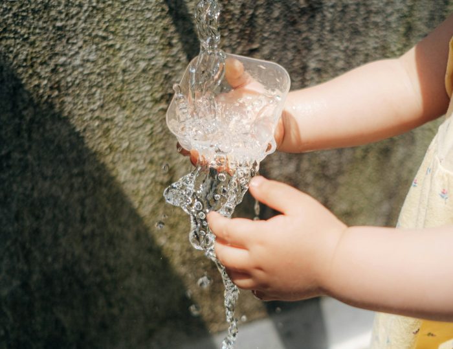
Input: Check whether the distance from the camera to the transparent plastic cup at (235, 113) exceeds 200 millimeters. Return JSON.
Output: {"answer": true}
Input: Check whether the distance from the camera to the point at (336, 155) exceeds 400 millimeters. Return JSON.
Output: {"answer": true}
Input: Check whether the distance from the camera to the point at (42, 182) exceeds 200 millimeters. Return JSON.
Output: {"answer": true}
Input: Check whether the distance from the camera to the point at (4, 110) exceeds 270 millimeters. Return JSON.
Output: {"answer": true}
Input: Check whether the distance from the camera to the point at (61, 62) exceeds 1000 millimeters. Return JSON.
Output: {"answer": false}
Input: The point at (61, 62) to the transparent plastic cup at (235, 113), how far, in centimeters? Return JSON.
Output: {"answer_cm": 12.0}
